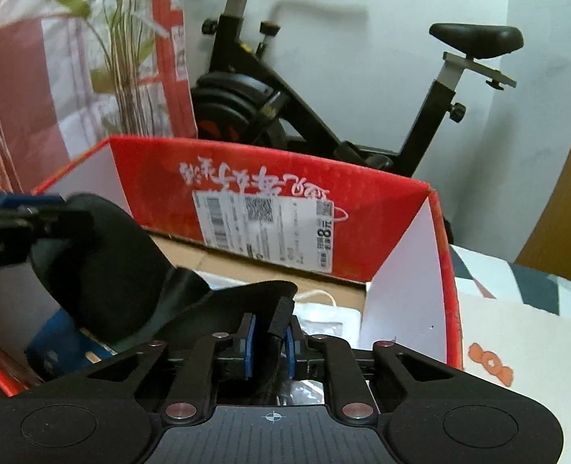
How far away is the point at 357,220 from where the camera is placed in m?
0.237

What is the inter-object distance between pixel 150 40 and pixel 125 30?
0.082 meters

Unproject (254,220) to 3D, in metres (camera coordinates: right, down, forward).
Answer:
(-0.027, -0.010, 0.265)

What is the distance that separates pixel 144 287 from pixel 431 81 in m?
1.016

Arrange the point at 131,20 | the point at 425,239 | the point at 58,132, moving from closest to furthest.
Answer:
the point at 425,239 < the point at 58,132 < the point at 131,20

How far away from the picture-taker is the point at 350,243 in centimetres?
25.1

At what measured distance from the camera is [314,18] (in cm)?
82.0

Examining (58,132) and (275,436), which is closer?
(275,436)

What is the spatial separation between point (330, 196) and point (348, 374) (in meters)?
0.176

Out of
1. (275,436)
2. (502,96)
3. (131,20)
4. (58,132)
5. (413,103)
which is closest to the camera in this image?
(275,436)

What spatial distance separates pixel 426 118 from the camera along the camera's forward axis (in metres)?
0.668

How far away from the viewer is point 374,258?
0.253m

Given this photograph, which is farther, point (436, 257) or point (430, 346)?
point (436, 257)

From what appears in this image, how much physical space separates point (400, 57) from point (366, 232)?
0.874m

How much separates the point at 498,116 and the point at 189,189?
964mm

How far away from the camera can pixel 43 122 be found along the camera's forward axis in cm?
35.2

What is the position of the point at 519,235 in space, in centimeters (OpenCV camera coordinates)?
(54.9, -0.4, 54.6)

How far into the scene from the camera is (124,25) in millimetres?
428

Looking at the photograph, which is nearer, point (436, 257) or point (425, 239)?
point (436, 257)

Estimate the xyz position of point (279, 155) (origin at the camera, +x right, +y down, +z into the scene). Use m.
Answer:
(-0.005, -0.058, 0.226)

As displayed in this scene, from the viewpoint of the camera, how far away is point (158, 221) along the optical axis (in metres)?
0.305

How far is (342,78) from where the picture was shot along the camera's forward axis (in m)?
0.922

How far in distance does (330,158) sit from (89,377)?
828mm
